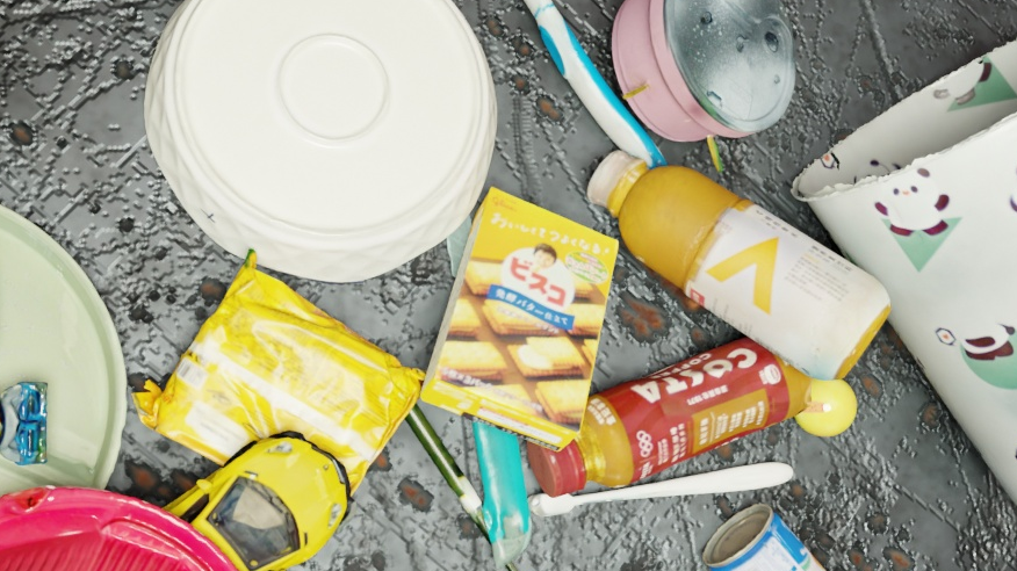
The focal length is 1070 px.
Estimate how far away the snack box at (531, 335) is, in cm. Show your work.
Opposite edges: (558, 214), (495, 426)
True span across the view ≈ 12.8 cm
Apparent span = sqrt((558 - 495)^2 + (426 - 214)^2) = 221 px
Depth = focal length * true span / apparent span = 1070 * 12.8 / 221 = 62.0 cm
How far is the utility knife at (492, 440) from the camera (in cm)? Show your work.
Opposite edges: (468, 218), (512, 562)
True span across the view ≈ 20.6 cm
Apparent span = sqrt((512 - 468)^2 + (562 - 218)^2) = 347 px
Depth = focal length * true span / apparent span = 1070 * 20.6 / 347 = 63.5 cm
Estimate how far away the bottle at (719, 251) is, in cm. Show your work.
Opposite edges: (595, 168), (868, 346)
True span across the view ≈ 19.4 cm
Apparent span = sqrt((868 - 595)^2 + (346 - 168)^2) = 326 px
Depth = focal length * true span / apparent span = 1070 * 19.4 / 326 = 63.7 cm
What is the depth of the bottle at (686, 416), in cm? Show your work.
Opposite edges: (538, 483), (801, 373)
True span across the view ≈ 17.2 cm
Apparent span = sqrt((801 - 538)^2 + (483 - 373)^2) = 285 px
Depth = focal length * true span / apparent span = 1070 * 17.2 / 285 = 64.6 cm
